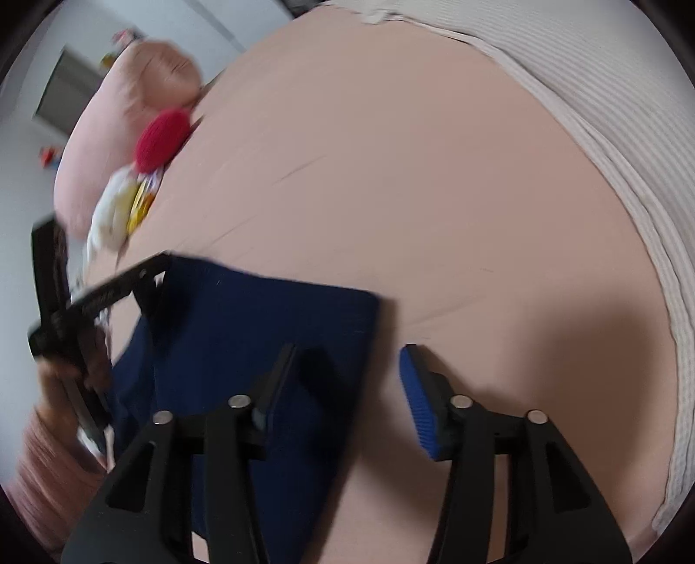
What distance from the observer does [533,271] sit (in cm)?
10.7

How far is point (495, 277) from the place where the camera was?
0.116 metres

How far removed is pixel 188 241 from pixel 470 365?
31.6cm

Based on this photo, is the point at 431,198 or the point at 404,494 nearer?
the point at 404,494

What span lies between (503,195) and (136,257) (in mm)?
565

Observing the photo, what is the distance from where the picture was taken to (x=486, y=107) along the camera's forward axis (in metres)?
0.145

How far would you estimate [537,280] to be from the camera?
104mm

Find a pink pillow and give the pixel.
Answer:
(126, 113)

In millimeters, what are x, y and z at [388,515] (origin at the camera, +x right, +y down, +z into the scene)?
(22, 116, 98)

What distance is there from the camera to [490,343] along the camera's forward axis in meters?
0.109

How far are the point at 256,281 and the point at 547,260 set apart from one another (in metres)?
0.181

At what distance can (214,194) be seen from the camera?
290mm

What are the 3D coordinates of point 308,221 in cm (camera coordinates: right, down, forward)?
(-2.7, -4.8, 18.9)

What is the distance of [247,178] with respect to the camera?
0.852ft

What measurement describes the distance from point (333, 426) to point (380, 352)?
47 millimetres

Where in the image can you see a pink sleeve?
[53, 477]

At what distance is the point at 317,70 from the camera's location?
29.0cm

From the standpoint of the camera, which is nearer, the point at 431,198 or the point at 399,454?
the point at 399,454

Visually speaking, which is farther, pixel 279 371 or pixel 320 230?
pixel 320 230
